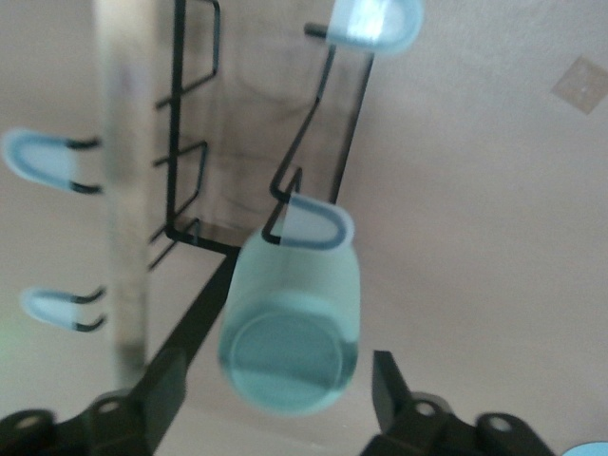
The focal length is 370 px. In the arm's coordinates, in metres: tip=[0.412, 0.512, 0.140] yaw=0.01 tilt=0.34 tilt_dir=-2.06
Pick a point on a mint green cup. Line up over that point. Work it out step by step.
Mint green cup: at (291, 332)
Going straight down, the gripper lands at: (320, 232)
Error right in the image ≈ 0.009 m (measured parallel to the ground, though from here the point appears left of the landing spot)
Error up in the image ≈ 0.037 m (measured parallel to the ground, though from here the point appears below the landing spot)
Image right, in the arm's axes = (cos(yaw), sin(yaw)) = (cos(0.01), sin(0.01)) = (1.000, 0.010)
Image up, in the arm's axes = (-sin(yaw), cos(yaw)) = (-0.010, 1.000)
Move = error right × image right + error up × image up = 0.009 × (1.000, 0.010) + 0.037 × (-0.010, 1.000) = (0.009, 0.037) m
Goal = tip + move = (0.412, 0.512) + (0.009, 0.037) = (0.421, 0.549) m
Length of the move = √(0.009² + 0.037²) = 0.038 m
Lined up before moving (within 0.02 m)? 0.038 ≥ 0.02, so no
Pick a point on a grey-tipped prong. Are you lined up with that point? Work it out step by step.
Grey-tipped prong: at (309, 224)
Going straight down, the gripper lands at: (320, 232)
Error right in the image ≈ 0.013 m (measured parallel to the ground, though from here the point appears left of the landing spot)
Error up in the image ≈ 0.068 m
Image right, in the arm's axes = (cos(yaw), sin(yaw)) = (cos(0.01), sin(0.01)) = (1.000, 0.010)
Image up, in the arm's axes = (-sin(yaw), cos(yaw)) = (-0.010, 1.000)
Move = error right × image right + error up × image up = 0.013 × (1.000, 0.010) + 0.068 × (-0.010, 1.000) = (0.012, 0.068) m
Goal = tip + move = (0.412, 0.512) + (0.012, 0.068) = (0.424, 0.580) m
Length of the move = √(0.012² + 0.068²) = 0.069 m
Lined up (within 0.02 m)? 0.069 ≥ 0.02, so no
